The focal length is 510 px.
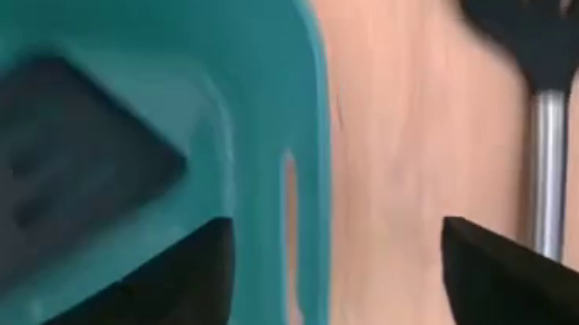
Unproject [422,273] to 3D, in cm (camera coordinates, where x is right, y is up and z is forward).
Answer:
(6.5, -5.5, 25.0)

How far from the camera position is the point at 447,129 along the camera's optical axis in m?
0.247

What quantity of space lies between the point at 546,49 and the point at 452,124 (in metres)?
0.056

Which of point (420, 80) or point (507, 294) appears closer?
point (507, 294)

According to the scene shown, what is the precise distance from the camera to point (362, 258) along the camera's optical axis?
245mm

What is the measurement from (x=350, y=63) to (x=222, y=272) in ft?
0.533

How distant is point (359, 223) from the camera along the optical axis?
244 mm

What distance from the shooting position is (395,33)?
240 millimetres

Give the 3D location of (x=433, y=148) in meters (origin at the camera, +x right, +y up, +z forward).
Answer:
(0.070, 0.007, 0.246)

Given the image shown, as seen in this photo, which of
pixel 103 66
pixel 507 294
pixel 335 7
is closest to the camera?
pixel 507 294

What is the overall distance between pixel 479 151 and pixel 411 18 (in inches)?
2.88

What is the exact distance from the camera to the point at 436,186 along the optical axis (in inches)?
9.77

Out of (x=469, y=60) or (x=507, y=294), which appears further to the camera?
(x=469, y=60)

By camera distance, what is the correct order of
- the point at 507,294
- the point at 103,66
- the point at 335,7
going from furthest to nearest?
the point at 335,7
the point at 103,66
the point at 507,294

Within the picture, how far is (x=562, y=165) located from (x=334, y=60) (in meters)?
0.119

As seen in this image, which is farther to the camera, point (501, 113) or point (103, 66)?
point (501, 113)

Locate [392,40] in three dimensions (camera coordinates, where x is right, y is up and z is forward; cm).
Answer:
(4.9, 5.8, 24.0)

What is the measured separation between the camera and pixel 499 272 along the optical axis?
3.14 inches

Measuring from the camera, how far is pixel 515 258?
0.081 m

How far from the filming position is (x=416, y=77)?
0.243 metres

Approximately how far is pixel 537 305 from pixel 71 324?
0.062 m

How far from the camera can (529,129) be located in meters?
0.252

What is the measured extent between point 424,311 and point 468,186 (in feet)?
0.216
